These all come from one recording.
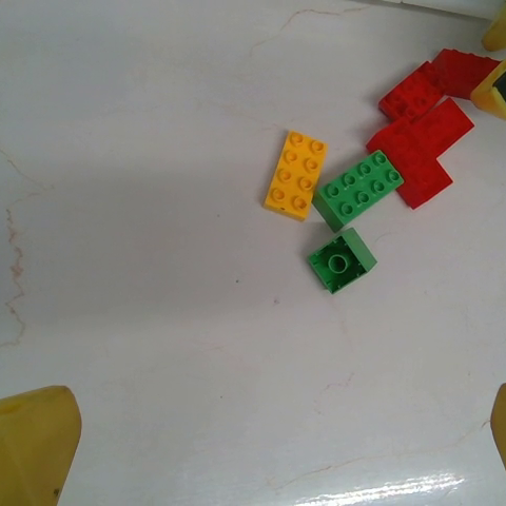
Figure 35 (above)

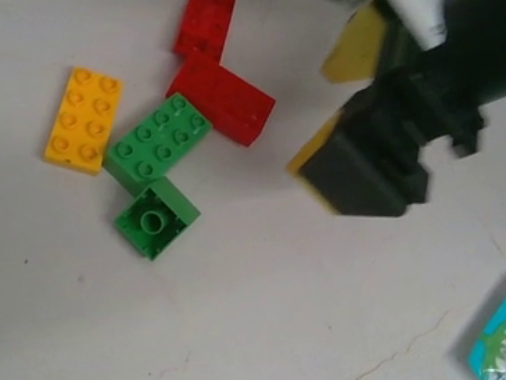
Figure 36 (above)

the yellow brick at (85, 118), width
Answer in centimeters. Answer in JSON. {"value_cm": 3.2}
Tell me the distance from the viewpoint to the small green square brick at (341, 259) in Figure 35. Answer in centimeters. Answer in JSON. {"value_cm": 28.8}
